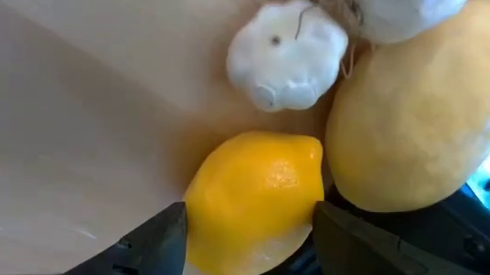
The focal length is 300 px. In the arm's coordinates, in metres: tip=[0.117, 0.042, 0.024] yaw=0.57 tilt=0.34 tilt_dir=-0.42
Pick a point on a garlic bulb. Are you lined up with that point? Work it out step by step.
Garlic bulb: pixel (287, 55)
Spot straight below the gripper: (256, 213)
Error right in the image ~ 0.010 m
Error up in the image ~ 0.053 m
Image right, in the arm's axes = (cos(yaw), sin(yaw)) = (cos(0.57), sin(0.57)) = (0.842, 0.540)
Image up, in the arm's axes = (-sin(yaw), cos(yaw)) = (-0.540, 0.842)
Move = error right * image right + error up * image up = 0.010 * (0.842, 0.540) + 0.053 * (-0.540, 0.842) = (-0.020, 0.050) m
New position = tip + move = (0.117, 0.042) + (-0.020, 0.050) = (0.097, 0.092) m
Length of the move = sqrt((-0.020)**2 + 0.050**2) = 0.054 m
Lined up (within 0.02 m)? 0.054 >= 0.02, so no
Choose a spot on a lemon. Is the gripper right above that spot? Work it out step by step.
Lemon: pixel (257, 201)
Spot straight below the gripper: (256, 213)
Error right in the image ~ -0.001 m
Error up in the image ~ 0.008 m
Image right, in the arm's axes = (cos(yaw), sin(yaw)) = (cos(0.57), sin(0.57)) = (0.842, 0.540)
Image up, in the arm's axes = (-sin(yaw), cos(yaw)) = (-0.540, 0.842)
Move = error right * image right + error up * image up = -0.001 * (0.842, 0.540) + 0.008 * (-0.540, 0.842) = (-0.005, 0.006) m
New position = tip + move = (0.117, 0.042) + (-0.005, 0.006) = (0.112, 0.048) m
Length of the move = sqrt((-0.005)**2 + 0.006**2) = 0.008 m
Lined up (within 0.02 m)? 0.008 < 0.02, so yes
